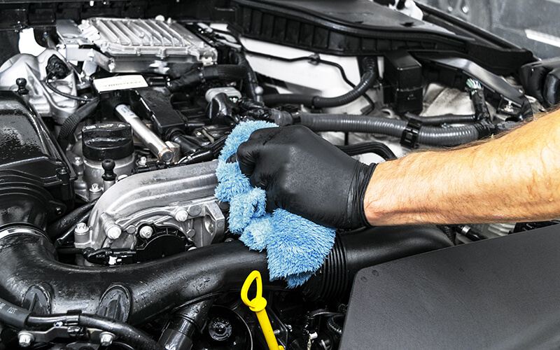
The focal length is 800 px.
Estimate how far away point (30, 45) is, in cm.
123.4
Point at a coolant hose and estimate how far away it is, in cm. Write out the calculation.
Pixel: (396, 129)
Edge pixels: (299, 117), (490, 133)
Size in the image = √((490 − 299)² + (133 − 117)²) = 192 px
True size ≈ 29.1 cm
Depth = focal length × true size / size in the image = 800 × 29.1 / 192 = 121.2 cm
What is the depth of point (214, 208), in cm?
96.9
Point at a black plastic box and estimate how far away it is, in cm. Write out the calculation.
Pixel: (403, 82)
Edge pixels: (397, 50), (408, 111)
Size in the image = √((408 − 397)² + (111 − 50)²) = 62 px
True size ≈ 10.0 cm
Depth = focal length × true size / size in the image = 800 × 10.0 / 62 = 129.0 cm
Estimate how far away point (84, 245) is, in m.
0.95
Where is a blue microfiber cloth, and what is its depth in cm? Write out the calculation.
Pixel: (266, 227)
Edge pixels: (222, 149), (309, 276)
Size in the image = √((309 − 222)² + (276 − 149)²) = 154 px
True size ≈ 17.7 cm
Depth = focal length × true size / size in the image = 800 × 17.7 / 154 = 91.9 cm
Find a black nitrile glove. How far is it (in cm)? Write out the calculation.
Pixel: (306, 176)
Edge pixels: (241, 143), (363, 208)
Size in the image = √((363 − 241)² + (208 − 143)²) = 138 px
True size ≈ 15.9 cm
Depth = focal length × true size / size in the image = 800 × 15.9 / 138 = 92.2 cm
